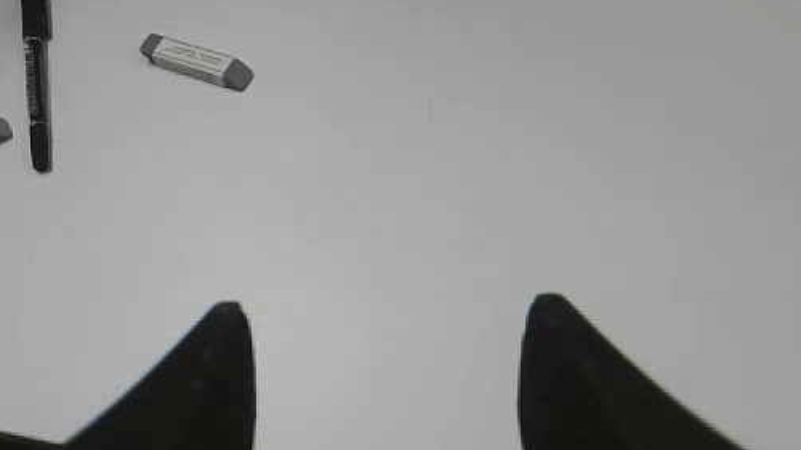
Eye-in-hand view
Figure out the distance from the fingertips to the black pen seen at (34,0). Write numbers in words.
Forty-four centimetres.
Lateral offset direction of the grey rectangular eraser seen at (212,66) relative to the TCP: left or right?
Left.
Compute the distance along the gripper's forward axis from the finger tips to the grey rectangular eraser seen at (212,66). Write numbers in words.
Thirty-four centimetres.
